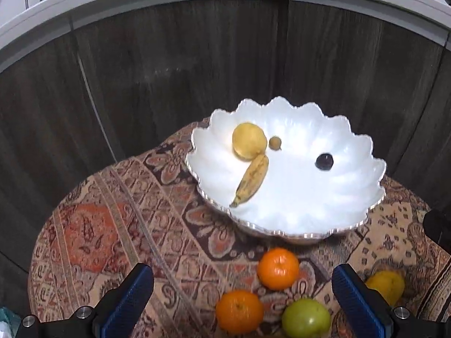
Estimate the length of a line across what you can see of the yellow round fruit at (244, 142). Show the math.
Physical size ~ 5.5 cm
Edge pixels: (232, 149), (263, 133)
Apparent size = sqrt((263 - 232)**2 + (149 - 133)**2) = 35 px
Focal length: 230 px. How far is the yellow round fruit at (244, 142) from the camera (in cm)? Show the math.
Depth = focal length * physical size / apparent size = 230 * 5.5 / 35 = 36.1 cm
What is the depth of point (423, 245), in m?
0.27
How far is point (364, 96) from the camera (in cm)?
37.1
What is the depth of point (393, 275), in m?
0.22
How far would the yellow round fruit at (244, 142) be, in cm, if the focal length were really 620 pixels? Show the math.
Depth = focal length * physical size / apparent size = 620 * 5.5 / 35 = 97.4 cm
